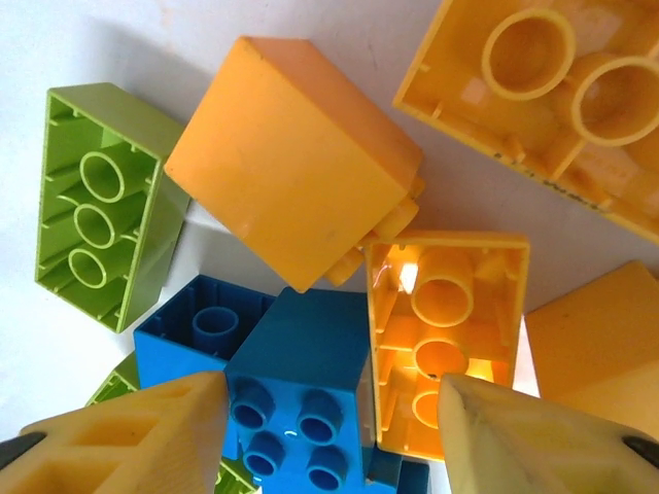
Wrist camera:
What's farther from the viewpoint: the spot at (61, 55) or the spot at (391, 124)? the spot at (61, 55)
i need the depth for the blue brick located at (299, 376) 9.1 centimetres
The spot at (211, 41) is how far from the camera? 9.9 centimetres
Find the distance between the spot at (344, 457) and the camera. 9.7 centimetres
how far behind the spot at (330, 231), depth-wise, is the spot at (73, 130)? 2.4 centimetres
